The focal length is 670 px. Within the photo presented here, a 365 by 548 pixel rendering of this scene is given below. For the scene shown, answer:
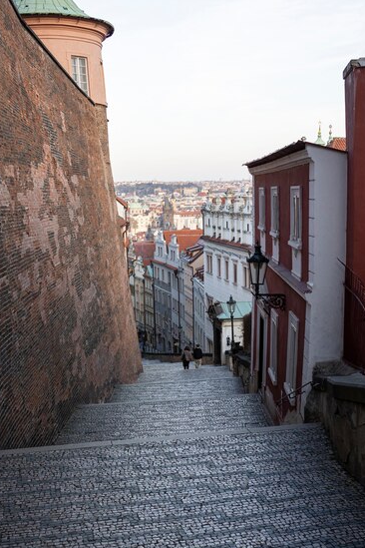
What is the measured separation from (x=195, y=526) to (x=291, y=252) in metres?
5.99

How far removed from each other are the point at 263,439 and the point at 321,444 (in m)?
0.65

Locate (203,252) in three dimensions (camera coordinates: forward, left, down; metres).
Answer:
(46.96, -1.51, -1.55)

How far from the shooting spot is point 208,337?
1772 inches

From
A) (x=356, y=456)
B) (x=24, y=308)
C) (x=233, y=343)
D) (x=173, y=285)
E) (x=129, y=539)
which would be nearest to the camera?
(x=129, y=539)

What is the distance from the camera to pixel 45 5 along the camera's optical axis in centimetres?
1987

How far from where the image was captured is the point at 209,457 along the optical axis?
6.94 meters

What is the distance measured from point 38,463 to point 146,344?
61.6 m

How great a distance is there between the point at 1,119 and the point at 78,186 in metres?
6.31

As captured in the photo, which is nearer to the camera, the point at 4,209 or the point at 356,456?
the point at 356,456

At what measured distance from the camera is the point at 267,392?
41.6 feet

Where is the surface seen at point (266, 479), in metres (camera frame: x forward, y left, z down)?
(6.22, -0.79, 1.92)

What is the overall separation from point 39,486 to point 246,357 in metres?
11.2

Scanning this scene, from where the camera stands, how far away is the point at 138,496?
19.2 feet

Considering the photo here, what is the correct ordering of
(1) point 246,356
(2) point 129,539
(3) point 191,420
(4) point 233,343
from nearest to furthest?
(2) point 129,539
(3) point 191,420
(1) point 246,356
(4) point 233,343

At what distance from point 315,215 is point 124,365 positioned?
37.3 ft

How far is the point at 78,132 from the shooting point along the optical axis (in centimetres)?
1618

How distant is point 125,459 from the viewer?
273 inches

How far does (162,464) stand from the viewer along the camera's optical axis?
22.1ft

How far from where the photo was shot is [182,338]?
56.0 metres

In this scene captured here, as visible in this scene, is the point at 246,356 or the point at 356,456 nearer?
the point at 356,456

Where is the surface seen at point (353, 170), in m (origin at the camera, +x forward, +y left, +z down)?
(8.12, -2.08, -1.26)
